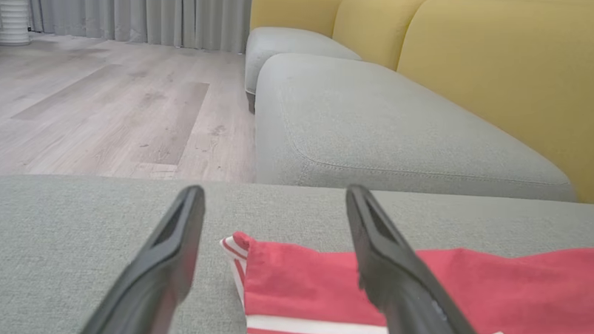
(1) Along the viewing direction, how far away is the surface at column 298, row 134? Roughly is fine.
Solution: The camera is 68 cm from the surface at column 298, row 134.
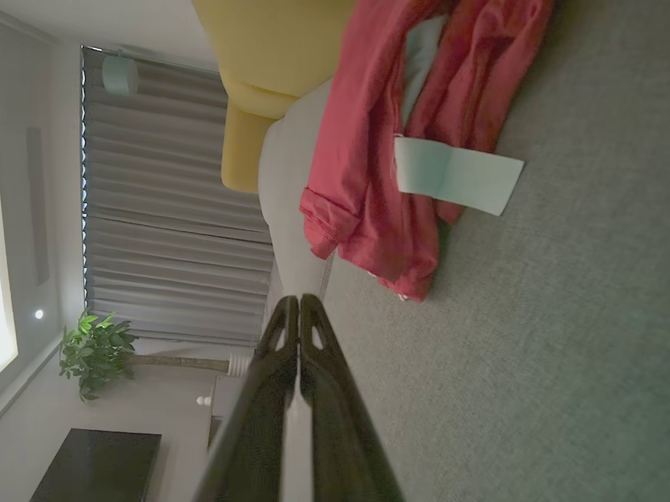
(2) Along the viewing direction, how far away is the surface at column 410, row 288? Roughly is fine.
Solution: The camera is 19 cm from the surface at column 410, row 288.
